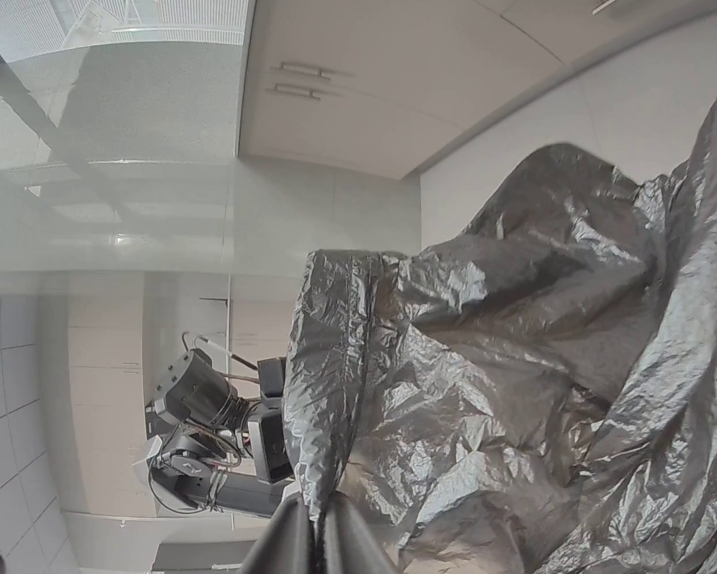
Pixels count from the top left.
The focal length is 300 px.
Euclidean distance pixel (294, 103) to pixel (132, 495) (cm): 308
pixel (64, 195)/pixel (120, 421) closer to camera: pixel (64, 195)
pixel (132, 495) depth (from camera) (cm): 173
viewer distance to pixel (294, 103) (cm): 79
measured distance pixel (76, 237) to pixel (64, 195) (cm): 17
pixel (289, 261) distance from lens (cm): 105
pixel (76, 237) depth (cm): 73
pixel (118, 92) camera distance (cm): 83
